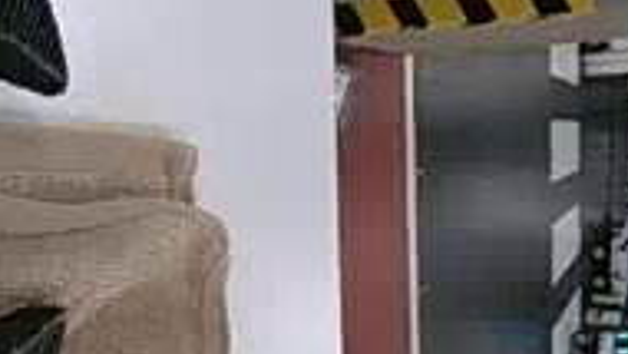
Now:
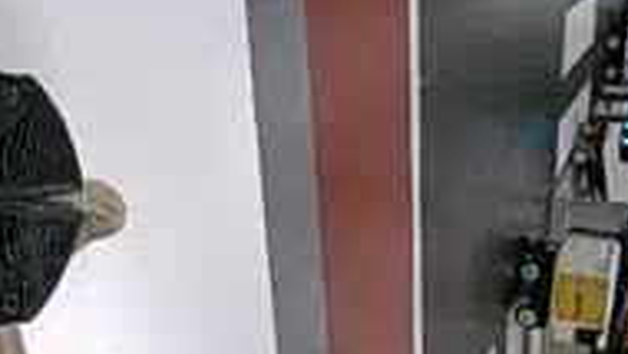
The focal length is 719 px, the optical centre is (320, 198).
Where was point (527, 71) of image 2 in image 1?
[518, 281]
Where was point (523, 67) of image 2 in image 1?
[515, 278]
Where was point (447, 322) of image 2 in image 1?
out of view
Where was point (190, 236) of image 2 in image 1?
out of view
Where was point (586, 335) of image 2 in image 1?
out of view
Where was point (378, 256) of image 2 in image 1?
out of view
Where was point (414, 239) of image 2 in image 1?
out of view
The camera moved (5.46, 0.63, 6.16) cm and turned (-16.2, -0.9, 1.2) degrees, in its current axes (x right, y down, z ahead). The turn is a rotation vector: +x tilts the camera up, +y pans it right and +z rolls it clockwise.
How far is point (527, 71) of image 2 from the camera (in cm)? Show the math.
Match in image 1: (518, 281)
Lens distortion: small
With the camera's turn undone = (518, 281) rotated by (16.2, 0.9, -1.2) degrees = (532, 72)
Shift in x = 532 - 527 = 5 px, too small to triangulate
Depth ≈ 492.2 cm
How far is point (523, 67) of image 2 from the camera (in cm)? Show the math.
Match in image 1: (515, 278)
Lens distortion: small
With the camera's turn undone = (515, 278) rotated by (16.2, 0.9, -1.2) degrees = (529, 69)
Shift in x = 529 - 523 = 6 px, too small to triangulate
Depth ≈ 483.6 cm
